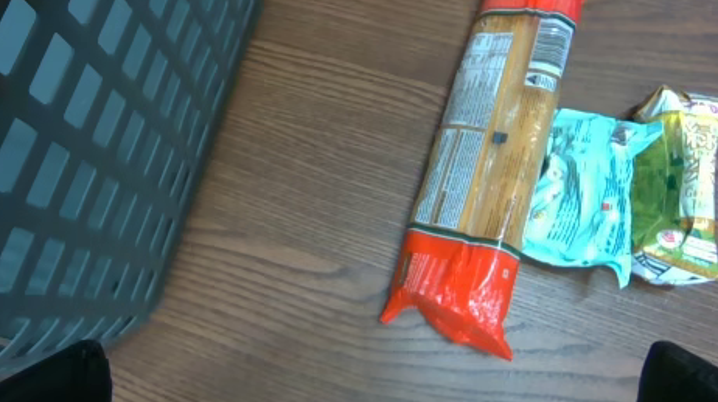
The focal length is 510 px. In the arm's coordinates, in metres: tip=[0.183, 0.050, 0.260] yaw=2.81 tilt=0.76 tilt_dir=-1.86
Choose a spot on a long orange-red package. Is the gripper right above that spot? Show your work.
Long orange-red package: at (459, 261)
Where the gripper would land: (378, 356)
Gap right in the picture ≈ 0.053 m
Gap up in the picture ≈ 0.059 m
Picture right, in the arm's axes = (cos(yaw), sin(yaw)) = (cos(2.81), sin(2.81)) = (-0.946, 0.326)
Picture up, in the arm's axes = (-sin(yaw), cos(yaw)) = (-0.326, -0.946)
Move = gap right * picture right + gap up * picture up = 0.053 * (-0.946, 0.326) + 0.059 * (-0.326, -0.946) = (-0.069, -0.039) m
Goal = tip + move = (0.183, 0.050) + (-0.069, -0.039) = (0.114, 0.011) m
Distance to move = sqrt((-0.069)^2 + (-0.039)^2) = 0.079 m
Lined up (within 0.02 m)? 0.079 >= 0.02, so no
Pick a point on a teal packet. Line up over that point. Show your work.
Teal packet: at (575, 232)
Where the gripper would land: (378, 356)
Gap right in the picture ≈ 0.133 m
Gap up in the picture ≈ 0.082 m
Picture right, in the arm's axes = (cos(yaw), sin(yaw)) = (cos(2.81), sin(2.81)) = (-0.946, 0.326)
Picture up, in the arm's axes = (-sin(yaw), cos(yaw)) = (-0.326, -0.946)
Move = gap right * picture right + gap up * picture up = 0.133 * (-0.946, 0.326) + 0.082 * (-0.326, -0.946) = (-0.153, -0.034) m
Goal = tip + move = (0.183, 0.050) + (-0.153, -0.034) = (0.030, 0.016) m
Distance to move = sqrt((-0.153)^2 + (-0.034)^2) = 0.157 m
Lined up before moving (within 0.02 m)? 0.157 >= 0.02, so no
